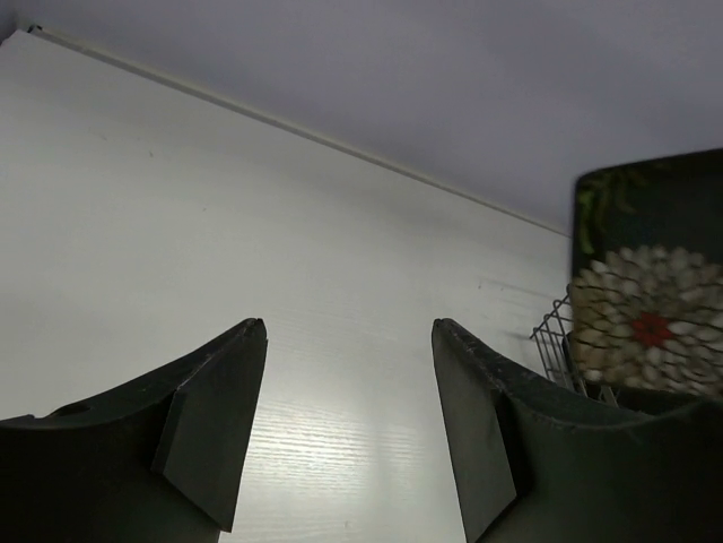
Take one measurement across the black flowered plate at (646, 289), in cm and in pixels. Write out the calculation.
Real size ≈ 17.5 cm
Edges: (646, 162), (646, 387)
Size in pixels = 387 − 162 = 225 px
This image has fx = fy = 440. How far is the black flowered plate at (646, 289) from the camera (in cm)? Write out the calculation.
Distance = focal length × real size / size in pixels = 440 × 17.5 / 225 = 34.2 cm
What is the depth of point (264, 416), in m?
0.388
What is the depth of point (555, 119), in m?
0.691
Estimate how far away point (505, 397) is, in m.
0.079
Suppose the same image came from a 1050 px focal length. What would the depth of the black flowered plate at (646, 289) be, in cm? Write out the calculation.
Distance = focal length × real size / size in pixels = 1050 × 17.5 / 225 = 81.7 cm
